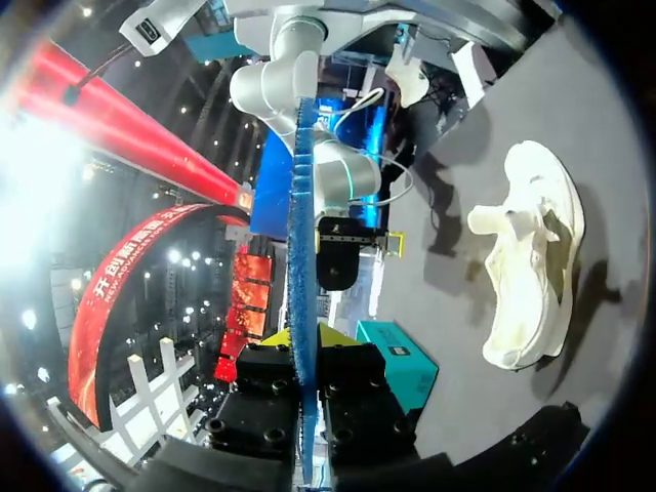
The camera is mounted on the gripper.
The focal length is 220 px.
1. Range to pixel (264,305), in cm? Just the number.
645
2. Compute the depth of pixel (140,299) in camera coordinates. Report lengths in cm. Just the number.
366
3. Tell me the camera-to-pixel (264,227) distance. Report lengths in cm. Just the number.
240
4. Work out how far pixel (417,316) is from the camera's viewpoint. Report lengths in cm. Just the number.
58
